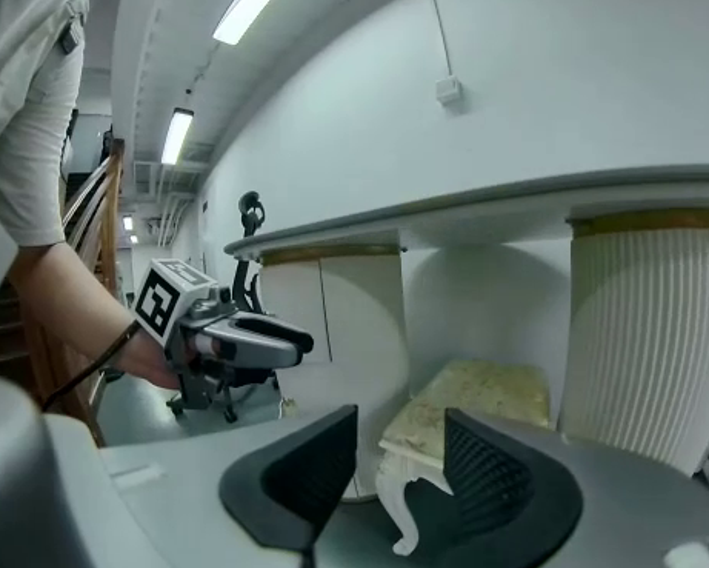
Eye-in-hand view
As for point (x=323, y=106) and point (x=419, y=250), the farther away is point (x=323, y=106).
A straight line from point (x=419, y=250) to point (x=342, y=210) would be 0.48m long.
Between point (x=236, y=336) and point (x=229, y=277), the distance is 2.62m.
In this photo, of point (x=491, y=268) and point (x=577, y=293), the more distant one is point (x=491, y=268).
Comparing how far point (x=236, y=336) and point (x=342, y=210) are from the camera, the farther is point (x=342, y=210).
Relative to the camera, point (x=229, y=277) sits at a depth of 2.51m.
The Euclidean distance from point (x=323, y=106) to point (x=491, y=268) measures 1.30m.
